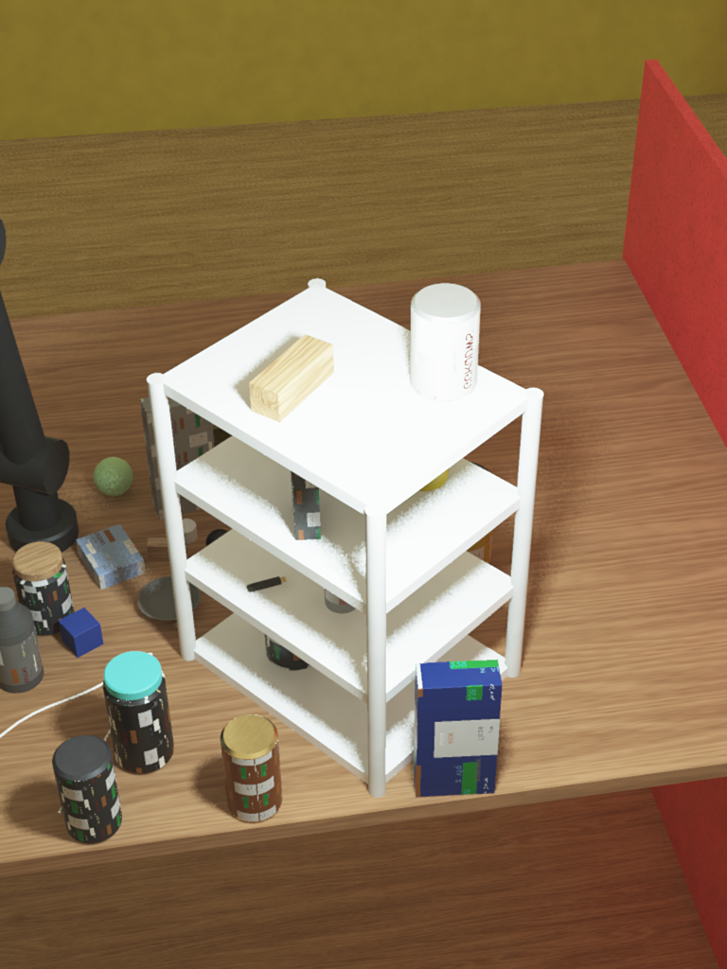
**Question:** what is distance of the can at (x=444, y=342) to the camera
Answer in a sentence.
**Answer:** In this image, the depth of the can at (x=444, y=342) is roughly 164 cm.

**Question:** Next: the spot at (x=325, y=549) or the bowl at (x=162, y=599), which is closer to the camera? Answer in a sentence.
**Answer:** Looking at the spot at (x=325, y=549) and the bowl at (x=162, y=599), what sits nearer the lens is the spot at (x=325, y=549).

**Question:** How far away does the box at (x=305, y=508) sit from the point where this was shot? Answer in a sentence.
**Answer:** Judging by eye, the box at (x=305, y=508) is 171 cm from the camera.

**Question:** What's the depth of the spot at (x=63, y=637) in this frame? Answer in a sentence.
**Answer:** In this image, the depth of the spot at (x=63, y=637) is roughly 203 cm.

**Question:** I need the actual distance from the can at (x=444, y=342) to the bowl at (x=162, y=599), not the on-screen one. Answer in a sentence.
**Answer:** From the can at (x=444, y=342) to the bowl at (x=162, y=599) it is 66 cm.

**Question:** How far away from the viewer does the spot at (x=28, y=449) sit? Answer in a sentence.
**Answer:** Measured from the camera, the spot at (x=28, y=449) is 206 cm away.

